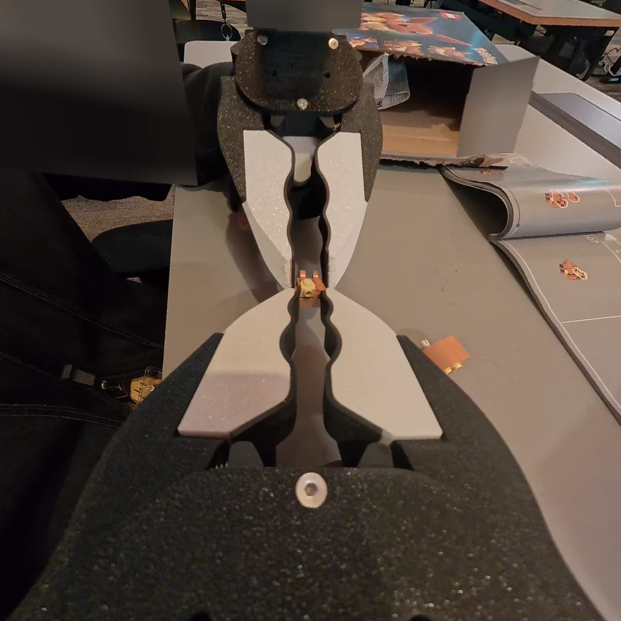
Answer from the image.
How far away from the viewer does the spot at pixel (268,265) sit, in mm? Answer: 149
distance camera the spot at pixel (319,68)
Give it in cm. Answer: 14.9
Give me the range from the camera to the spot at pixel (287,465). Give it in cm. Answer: 15.0
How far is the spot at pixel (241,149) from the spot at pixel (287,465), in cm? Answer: 18.0
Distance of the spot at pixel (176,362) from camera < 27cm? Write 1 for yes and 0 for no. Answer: 1
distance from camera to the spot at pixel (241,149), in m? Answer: 0.144
